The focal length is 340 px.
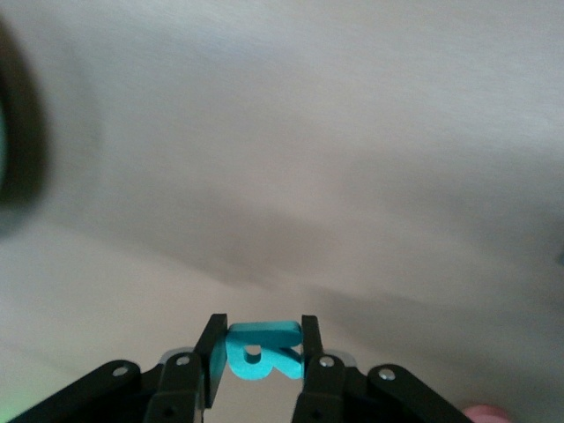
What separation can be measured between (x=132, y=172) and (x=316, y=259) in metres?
0.129

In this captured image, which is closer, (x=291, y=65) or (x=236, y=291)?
(x=291, y=65)

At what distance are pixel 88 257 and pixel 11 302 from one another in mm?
95

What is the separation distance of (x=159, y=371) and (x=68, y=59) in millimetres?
187

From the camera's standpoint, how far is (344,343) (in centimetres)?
23.3

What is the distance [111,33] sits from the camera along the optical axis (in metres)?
0.190

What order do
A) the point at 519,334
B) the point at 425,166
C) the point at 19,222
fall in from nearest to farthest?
the point at 425,166 → the point at 519,334 → the point at 19,222

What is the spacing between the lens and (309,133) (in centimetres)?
19.0

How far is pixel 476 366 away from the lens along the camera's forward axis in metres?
0.221

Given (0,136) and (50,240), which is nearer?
(0,136)

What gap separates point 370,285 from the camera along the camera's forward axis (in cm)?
21.5

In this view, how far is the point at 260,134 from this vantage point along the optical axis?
0.195 m

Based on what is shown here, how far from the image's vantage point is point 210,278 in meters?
0.234

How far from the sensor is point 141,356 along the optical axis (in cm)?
27.0

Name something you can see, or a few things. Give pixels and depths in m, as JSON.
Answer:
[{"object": "teal letter", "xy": [262, 350], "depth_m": 0.151}]

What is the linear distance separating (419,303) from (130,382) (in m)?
0.171

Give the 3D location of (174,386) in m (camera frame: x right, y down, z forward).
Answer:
(-0.032, 0.050, 0.098)

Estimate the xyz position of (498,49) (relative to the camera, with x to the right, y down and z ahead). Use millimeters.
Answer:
(102, -79, 161)
